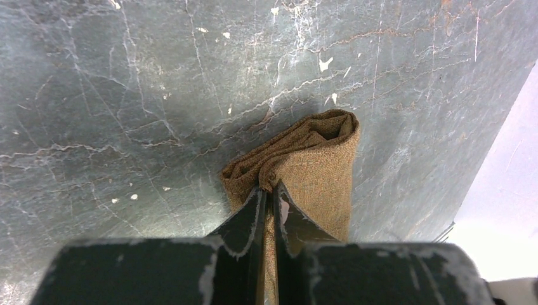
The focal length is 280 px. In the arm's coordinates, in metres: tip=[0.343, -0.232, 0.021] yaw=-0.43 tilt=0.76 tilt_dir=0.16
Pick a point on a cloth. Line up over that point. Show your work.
Cloth: pixel (305, 158)
Spot straight below the gripper: (256, 177)
Offset right in the picture ≈ 0.016 m
Offset up in the picture ≈ 0.017 m
Picture right, in the arm's axes = (cos(yaw), sin(yaw)) = (cos(-0.43), sin(-0.43)) = (0.909, -0.417)
Picture up, in the arm's axes = (-sin(yaw), cos(yaw)) = (0.417, 0.909)
Move = offset right * picture right + offset up * picture up = 0.016 * (0.909, -0.417) + 0.017 * (0.417, 0.909) = (0.022, 0.009) m
New position = tip + move = (0.343, -0.232) + (0.022, 0.009) = (0.365, -0.223) m
Distance to move = sqrt(0.022^2 + 0.009^2) = 0.024 m
Lined up before moving (within 0.02 m)? 0.024 >= 0.02, so no
